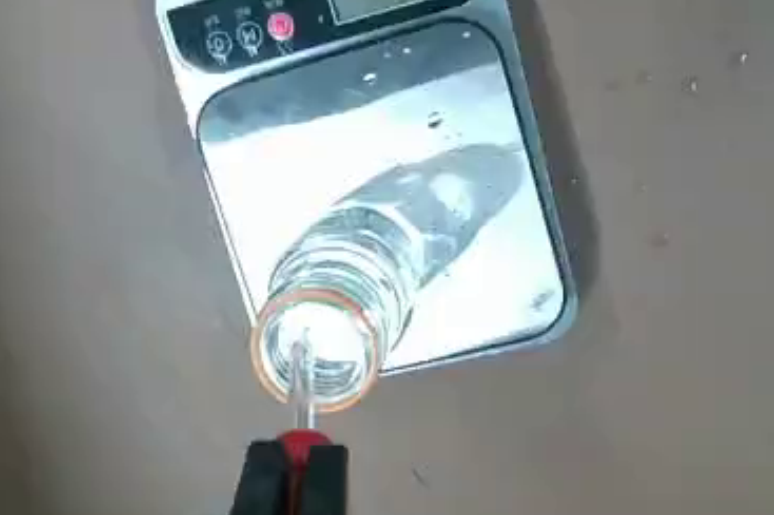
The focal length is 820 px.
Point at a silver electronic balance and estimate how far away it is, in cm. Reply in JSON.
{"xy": [340, 45], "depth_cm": 35.0}
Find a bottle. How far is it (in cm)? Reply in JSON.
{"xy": [346, 285], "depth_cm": 26.0}
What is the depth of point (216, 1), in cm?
35.6
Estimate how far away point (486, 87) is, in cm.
33.2
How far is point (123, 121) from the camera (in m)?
0.393
